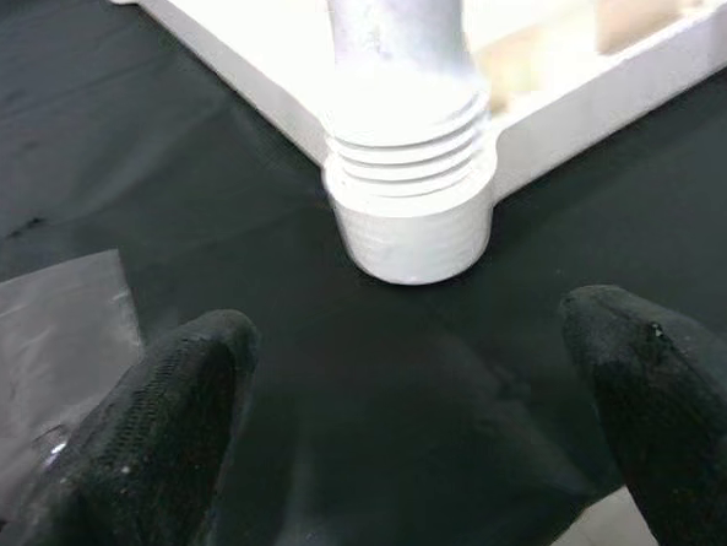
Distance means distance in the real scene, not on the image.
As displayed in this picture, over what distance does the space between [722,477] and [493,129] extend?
13.6 centimetres

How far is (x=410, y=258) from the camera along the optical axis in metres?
0.161

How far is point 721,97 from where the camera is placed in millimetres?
230

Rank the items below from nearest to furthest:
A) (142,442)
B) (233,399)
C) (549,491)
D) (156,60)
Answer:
(142,442) → (233,399) → (549,491) → (156,60)

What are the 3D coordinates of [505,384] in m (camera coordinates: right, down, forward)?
(0.044, 0.035, 0.155)

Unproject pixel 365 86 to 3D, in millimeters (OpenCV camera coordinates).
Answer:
(0, -48, 128)

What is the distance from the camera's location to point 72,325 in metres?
0.196

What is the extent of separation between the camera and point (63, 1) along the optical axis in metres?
0.478

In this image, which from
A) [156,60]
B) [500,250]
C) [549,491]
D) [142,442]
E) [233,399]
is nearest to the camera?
[142,442]

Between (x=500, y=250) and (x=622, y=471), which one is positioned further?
(x=500, y=250)

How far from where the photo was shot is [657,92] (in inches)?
8.12

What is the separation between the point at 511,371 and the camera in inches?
6.20

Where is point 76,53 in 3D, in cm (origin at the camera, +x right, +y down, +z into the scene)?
(-22.3, -17.1, 38.7)

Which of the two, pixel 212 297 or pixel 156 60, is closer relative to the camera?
pixel 212 297

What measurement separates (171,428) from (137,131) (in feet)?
0.874

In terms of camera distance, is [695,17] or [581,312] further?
[695,17]

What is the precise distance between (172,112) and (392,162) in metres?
0.214

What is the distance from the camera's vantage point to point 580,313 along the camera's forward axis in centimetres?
9.2

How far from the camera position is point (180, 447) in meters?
0.070

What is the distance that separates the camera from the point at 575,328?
0.308ft

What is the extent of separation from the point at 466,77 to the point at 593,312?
74 mm

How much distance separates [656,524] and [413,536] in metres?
0.073

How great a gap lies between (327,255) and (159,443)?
137 millimetres
